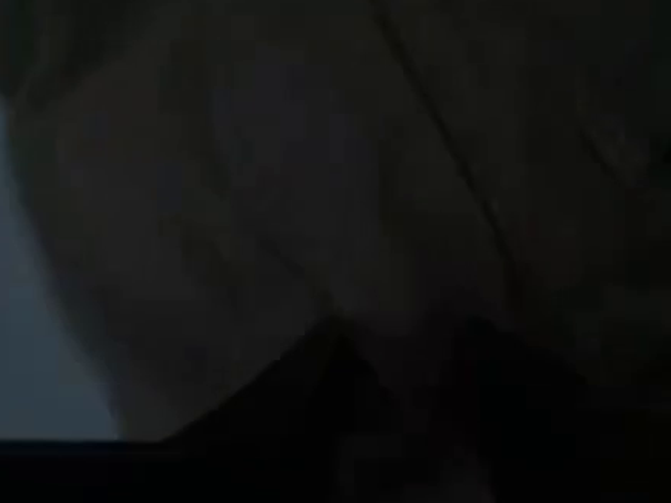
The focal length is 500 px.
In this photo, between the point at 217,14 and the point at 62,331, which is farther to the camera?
the point at 62,331

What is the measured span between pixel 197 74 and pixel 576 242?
0.510ft

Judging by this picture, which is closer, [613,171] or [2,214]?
[613,171]

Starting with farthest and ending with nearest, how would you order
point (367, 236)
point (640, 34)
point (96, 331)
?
point (96, 331) > point (367, 236) > point (640, 34)

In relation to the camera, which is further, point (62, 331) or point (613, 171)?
point (62, 331)

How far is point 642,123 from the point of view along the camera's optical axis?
0.408ft

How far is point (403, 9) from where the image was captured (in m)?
0.155

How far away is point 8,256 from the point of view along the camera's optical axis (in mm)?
302

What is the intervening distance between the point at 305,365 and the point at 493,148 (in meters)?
0.093

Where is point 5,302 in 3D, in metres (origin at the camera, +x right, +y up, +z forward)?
(-0.197, -0.030, 0.306)

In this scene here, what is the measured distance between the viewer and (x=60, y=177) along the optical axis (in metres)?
0.249

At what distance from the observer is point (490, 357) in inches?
3.38

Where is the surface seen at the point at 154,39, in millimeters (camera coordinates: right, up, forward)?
(-76, 90, 212)

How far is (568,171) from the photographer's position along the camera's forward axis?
13.4cm

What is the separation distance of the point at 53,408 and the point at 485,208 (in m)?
0.266

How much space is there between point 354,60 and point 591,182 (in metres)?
0.084

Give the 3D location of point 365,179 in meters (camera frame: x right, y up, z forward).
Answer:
(0.010, 0.024, 0.165)

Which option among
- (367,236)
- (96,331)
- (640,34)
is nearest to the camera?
(640,34)

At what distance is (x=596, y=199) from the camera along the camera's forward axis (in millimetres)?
131

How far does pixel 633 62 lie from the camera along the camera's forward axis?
124 millimetres

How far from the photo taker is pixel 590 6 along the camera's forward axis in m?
0.128

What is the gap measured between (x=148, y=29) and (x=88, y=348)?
0.504 ft

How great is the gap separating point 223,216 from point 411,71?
9.3 cm
